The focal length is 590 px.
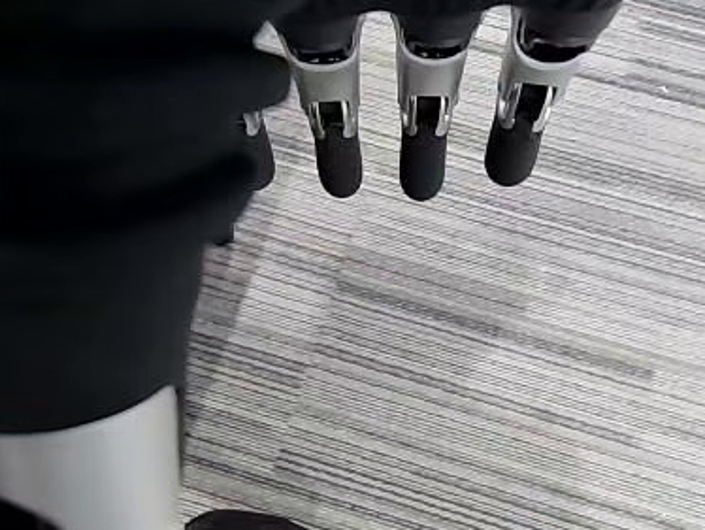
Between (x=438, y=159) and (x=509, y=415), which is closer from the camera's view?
(x=438, y=159)

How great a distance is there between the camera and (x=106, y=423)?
0.223 feet

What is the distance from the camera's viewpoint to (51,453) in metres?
0.065

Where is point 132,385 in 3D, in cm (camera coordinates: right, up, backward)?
(-2.5, -1.4, -6.9)

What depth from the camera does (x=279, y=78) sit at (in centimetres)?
7.3

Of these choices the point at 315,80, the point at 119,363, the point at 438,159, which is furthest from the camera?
the point at 438,159

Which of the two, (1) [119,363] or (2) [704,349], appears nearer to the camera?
(1) [119,363]

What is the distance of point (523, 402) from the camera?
56.6 cm

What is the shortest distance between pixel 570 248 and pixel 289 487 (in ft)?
1.232

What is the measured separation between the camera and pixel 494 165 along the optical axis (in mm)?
185

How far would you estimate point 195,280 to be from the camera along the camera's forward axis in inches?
2.87

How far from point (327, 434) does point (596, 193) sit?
38.5 cm

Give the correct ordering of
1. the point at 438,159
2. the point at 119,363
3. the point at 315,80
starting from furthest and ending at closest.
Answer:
the point at 438,159 > the point at 315,80 > the point at 119,363

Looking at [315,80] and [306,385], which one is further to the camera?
[306,385]

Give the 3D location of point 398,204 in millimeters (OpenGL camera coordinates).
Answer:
(50, 64, -644)

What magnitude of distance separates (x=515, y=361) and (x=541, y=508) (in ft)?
0.464

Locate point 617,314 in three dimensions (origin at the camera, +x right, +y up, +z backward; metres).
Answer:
(0.271, -0.050, -0.596)

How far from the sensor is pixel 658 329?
589 mm

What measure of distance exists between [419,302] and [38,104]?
22.16 inches

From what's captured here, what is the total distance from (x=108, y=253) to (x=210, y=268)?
0.576 meters

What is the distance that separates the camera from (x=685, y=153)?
0.659 m

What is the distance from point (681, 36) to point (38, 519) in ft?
2.707

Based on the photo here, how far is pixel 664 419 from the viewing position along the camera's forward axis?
1.827ft
